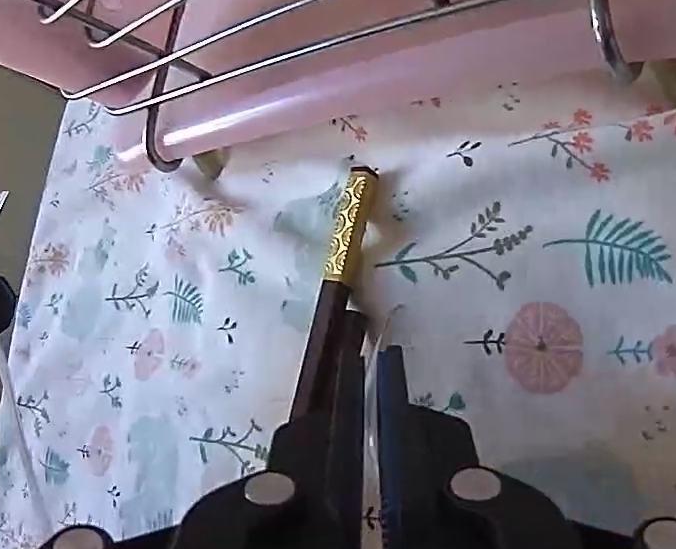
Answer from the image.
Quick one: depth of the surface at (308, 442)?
9.3 centimeters
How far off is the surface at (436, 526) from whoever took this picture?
7.7 centimeters
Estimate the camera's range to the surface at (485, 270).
15.6 centimeters
